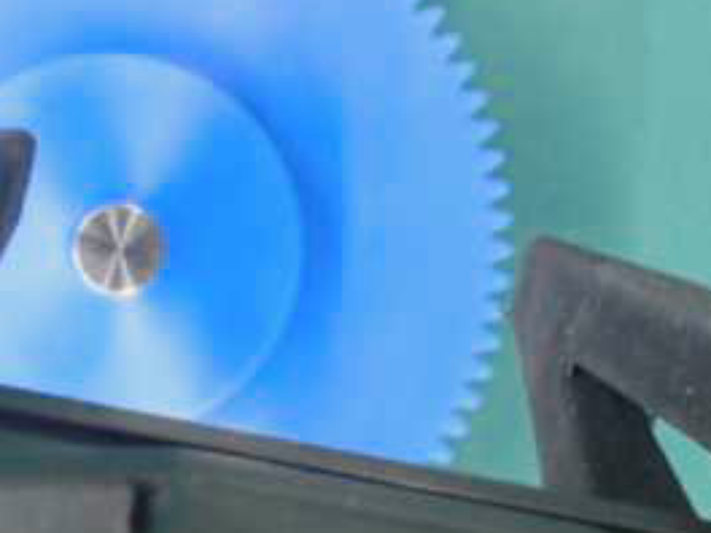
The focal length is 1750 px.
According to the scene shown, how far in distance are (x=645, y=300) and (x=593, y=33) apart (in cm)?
15.7

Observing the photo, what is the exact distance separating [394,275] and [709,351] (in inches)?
4.54

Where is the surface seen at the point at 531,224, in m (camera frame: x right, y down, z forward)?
(0.031, -0.007, 0.313)

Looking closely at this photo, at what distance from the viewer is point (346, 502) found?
102 mm

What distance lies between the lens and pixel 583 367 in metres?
0.173

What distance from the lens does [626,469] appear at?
170 mm

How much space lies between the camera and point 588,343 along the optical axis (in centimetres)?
17.2

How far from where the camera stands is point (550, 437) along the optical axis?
0.578 ft

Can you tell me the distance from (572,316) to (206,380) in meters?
0.094

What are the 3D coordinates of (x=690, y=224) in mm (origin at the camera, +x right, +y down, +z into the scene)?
(60, -7, 316)

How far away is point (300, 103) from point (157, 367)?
1.76 inches

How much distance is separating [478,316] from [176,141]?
5.3cm

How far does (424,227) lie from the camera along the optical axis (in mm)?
265

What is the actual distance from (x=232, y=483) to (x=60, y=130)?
0.161 metres

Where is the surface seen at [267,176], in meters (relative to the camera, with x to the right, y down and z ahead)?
(-0.013, -0.013, 0.258)

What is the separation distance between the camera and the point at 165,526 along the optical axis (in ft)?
0.316

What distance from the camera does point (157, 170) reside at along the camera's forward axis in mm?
255

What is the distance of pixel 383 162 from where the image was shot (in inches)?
10.39
